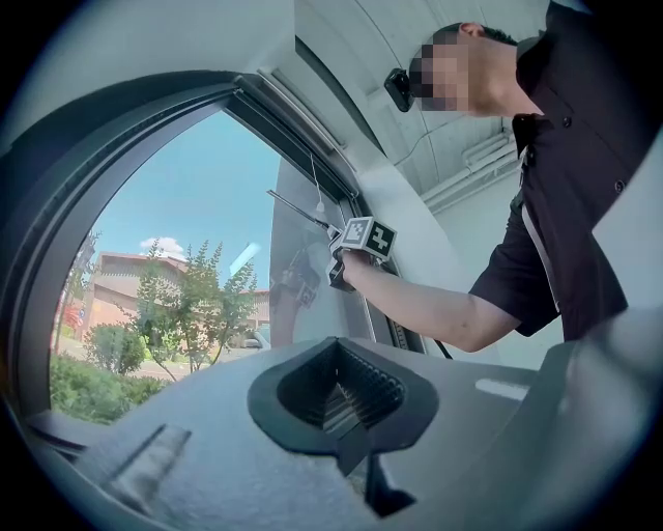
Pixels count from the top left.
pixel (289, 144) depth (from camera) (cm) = 47.4
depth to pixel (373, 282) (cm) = 28.6
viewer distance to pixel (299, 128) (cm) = 45.8
